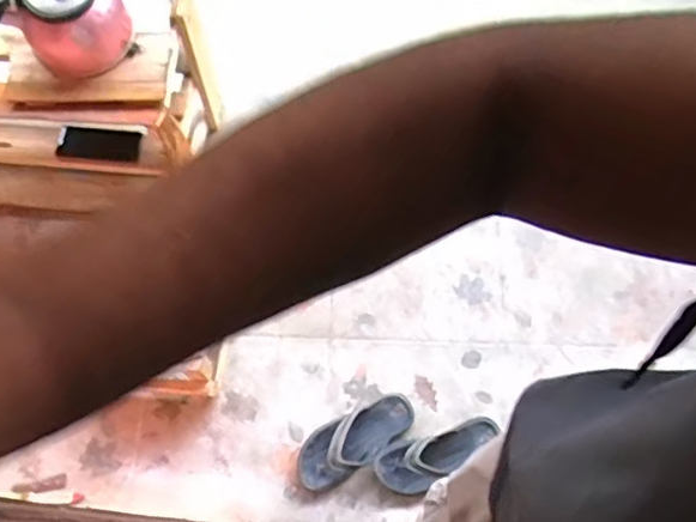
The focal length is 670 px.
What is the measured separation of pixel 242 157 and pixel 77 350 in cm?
9.2

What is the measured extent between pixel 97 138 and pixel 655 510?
4.544ft

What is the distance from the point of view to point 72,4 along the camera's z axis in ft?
3.912

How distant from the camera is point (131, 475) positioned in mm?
1352

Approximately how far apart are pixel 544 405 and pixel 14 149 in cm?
119.0

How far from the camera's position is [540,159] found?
0.268 meters

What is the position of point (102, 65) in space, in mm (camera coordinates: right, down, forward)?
(-448, -358, 1231)

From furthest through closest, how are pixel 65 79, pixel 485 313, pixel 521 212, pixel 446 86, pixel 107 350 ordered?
1. pixel 485 313
2. pixel 65 79
3. pixel 521 212
4. pixel 446 86
5. pixel 107 350

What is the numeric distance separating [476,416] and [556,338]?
0.258 m

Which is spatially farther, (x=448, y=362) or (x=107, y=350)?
(x=448, y=362)

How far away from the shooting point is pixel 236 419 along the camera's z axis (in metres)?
1.432

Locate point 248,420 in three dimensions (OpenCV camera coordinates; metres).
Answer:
(-0.212, 0.341, 1.435)

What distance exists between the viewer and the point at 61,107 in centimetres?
129.1

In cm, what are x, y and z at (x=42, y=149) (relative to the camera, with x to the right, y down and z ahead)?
(-63.3, -23.2, 139.8)

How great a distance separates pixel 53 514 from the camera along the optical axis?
0.363 meters

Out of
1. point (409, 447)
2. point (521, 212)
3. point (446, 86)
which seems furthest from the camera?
point (409, 447)

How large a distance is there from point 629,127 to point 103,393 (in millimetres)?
220

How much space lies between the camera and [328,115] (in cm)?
26.1

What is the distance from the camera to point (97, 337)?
0.726ft

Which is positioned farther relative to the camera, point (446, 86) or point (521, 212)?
point (521, 212)

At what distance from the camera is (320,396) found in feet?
4.806

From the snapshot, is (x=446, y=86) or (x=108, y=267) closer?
(x=108, y=267)

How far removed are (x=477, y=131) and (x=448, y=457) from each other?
1188 mm
